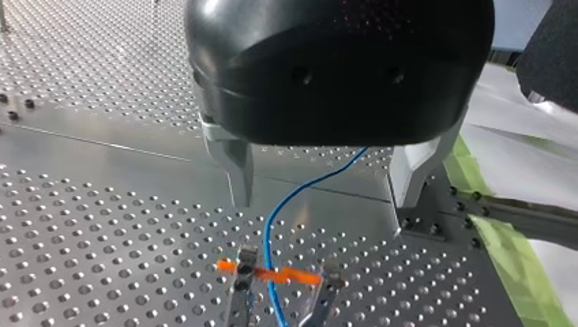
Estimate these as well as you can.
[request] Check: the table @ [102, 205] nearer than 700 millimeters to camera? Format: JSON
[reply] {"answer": true}
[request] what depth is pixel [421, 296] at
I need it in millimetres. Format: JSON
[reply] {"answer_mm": 350}
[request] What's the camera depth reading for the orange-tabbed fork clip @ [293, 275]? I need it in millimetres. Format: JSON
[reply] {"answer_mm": 128}
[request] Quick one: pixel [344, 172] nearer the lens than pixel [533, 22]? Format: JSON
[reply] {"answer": true}
